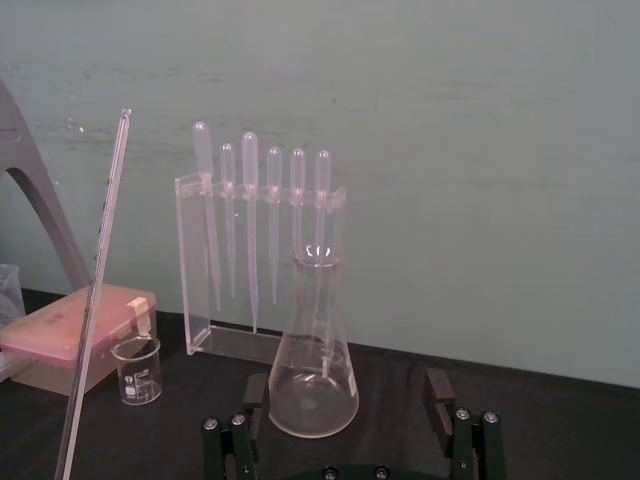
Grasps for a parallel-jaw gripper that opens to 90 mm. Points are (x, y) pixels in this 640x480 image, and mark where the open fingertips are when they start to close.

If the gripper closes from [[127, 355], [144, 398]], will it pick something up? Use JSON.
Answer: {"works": true}

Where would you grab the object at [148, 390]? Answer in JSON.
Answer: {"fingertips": [[103, 383], [174, 365]]}

